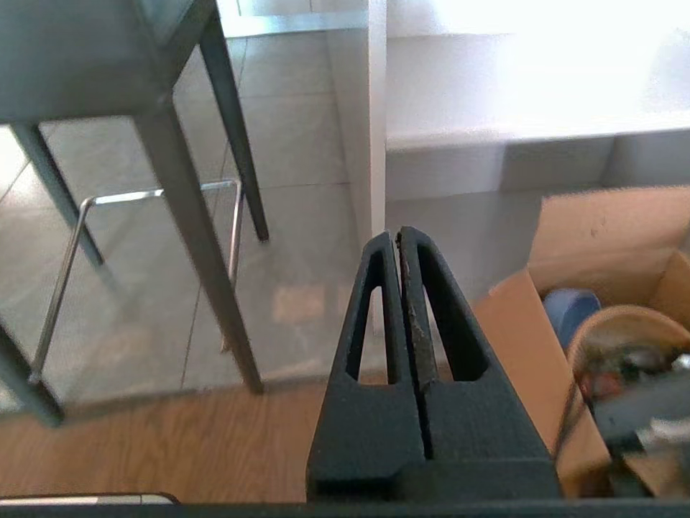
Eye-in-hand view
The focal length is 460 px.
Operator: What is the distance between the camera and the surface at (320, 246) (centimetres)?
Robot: I'd say 108.5 cm.
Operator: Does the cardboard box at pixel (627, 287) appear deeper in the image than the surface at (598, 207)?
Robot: Yes
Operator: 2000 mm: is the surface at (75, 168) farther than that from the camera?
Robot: No
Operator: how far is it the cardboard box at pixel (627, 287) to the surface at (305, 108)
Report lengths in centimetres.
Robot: Close to 116.6 cm.
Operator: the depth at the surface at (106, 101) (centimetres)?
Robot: The camera is 44.9 cm from the surface at (106, 101).
